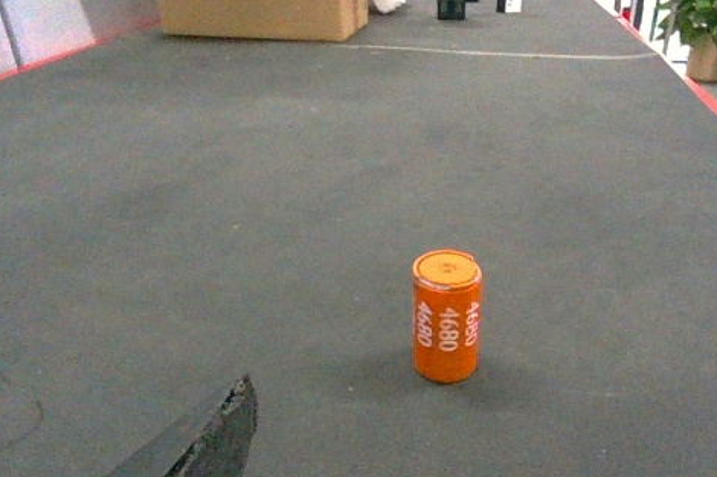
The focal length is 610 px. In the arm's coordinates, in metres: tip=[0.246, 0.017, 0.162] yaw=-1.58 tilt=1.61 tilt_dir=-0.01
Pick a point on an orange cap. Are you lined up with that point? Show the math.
Orange cap: pixel (447, 317)
Where the gripper would land, going straight down: below the picture
Gap right in the picture: about -0.002 m
Gap up in the picture: about 0.248 m
Picture right, in the arm's axes = (cos(yaw), sin(yaw)) = (cos(-1.58), sin(-1.58)) = (-0.009, -1.000)
Picture up, in the arm's axes = (-sin(yaw), cos(yaw)) = (1.000, -0.009)
Move = gap right * picture right + gap up * picture up = -0.002 * (-0.009, -1.000) + 0.248 * (1.000, -0.009) = (0.248, 0.000) m
Target = tip + move = (0.246, 0.017) + (0.248, 0.000) = (0.494, 0.017) m
Distance to move = sqrt(0.248^2 + 0.000^2) = 0.248 m
Lined up (within 0.02 m)? 0.248 >= 0.02, so no
